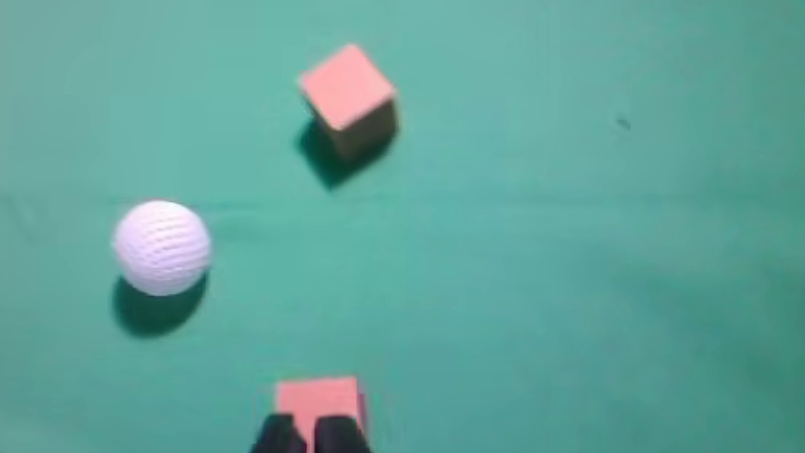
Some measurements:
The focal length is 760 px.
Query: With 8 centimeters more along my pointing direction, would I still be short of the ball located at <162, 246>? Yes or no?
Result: yes
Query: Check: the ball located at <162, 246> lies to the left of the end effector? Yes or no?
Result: yes
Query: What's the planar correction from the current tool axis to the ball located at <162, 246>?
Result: left by 5.4 centimeters, down by 5.9 centimeters
